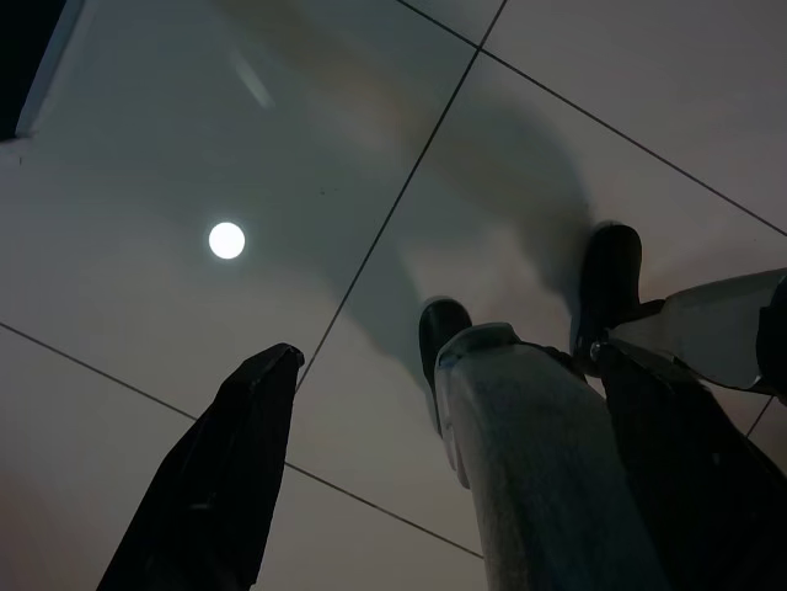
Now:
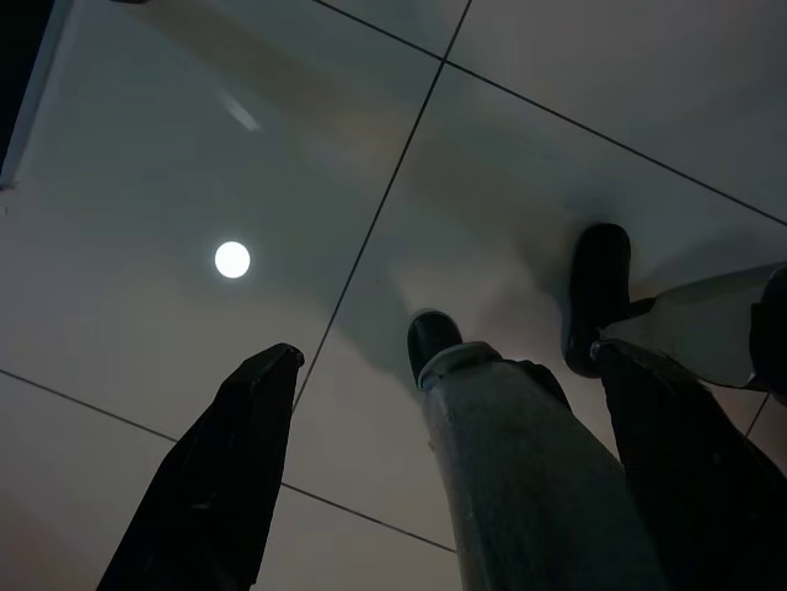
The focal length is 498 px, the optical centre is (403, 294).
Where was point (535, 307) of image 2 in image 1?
[544, 303]
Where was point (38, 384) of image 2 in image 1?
[40, 346]
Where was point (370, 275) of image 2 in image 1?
[384, 259]
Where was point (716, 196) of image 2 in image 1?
[728, 207]
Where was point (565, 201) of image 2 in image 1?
[581, 200]
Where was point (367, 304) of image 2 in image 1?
[378, 288]
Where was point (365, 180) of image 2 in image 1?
[387, 164]
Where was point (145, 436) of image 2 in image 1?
[150, 405]
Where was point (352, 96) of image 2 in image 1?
[380, 79]
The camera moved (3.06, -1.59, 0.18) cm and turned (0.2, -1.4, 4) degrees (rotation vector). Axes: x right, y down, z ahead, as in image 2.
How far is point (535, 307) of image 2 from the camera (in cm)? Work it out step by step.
Match in image 1: (544, 303)
Lens distortion: small
Without the rotation = (544, 303) rotated by (-0.2, 1.4, -4) degrees = (558, 294)
Shift in x = 558 - 535 = 23 px
Pixels from centre = 558 - 403 = 155 px
Depth = (focal length × move right - pixels from centre × move ahead) / shift = (498 × 3.06 - 155 × 0.18) / 23 = (1523.88 - 27.9) / 23 = 1495.98 / 23 = 65.0 cm
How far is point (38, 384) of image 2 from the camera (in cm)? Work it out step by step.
Match in image 1: (40, 346)
Lens distortion: too large to triangulate
Depth ≈ 63.2 cm
